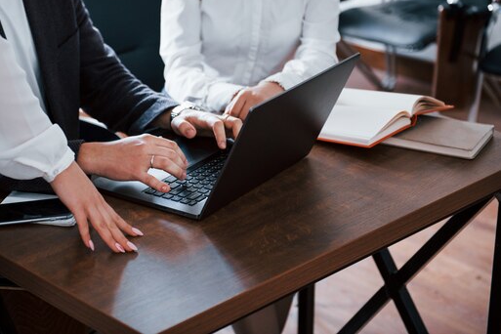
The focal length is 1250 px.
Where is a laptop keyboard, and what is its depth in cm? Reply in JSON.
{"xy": [192, 183], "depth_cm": 203.8}
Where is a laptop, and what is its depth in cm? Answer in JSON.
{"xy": [247, 153], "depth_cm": 190.0}
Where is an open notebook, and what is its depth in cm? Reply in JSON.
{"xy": [374, 115], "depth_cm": 226.4}
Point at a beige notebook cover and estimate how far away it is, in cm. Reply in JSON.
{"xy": [444, 137], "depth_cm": 219.9}
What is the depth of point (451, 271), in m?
3.23
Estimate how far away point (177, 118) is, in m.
2.26
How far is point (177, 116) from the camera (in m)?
2.27
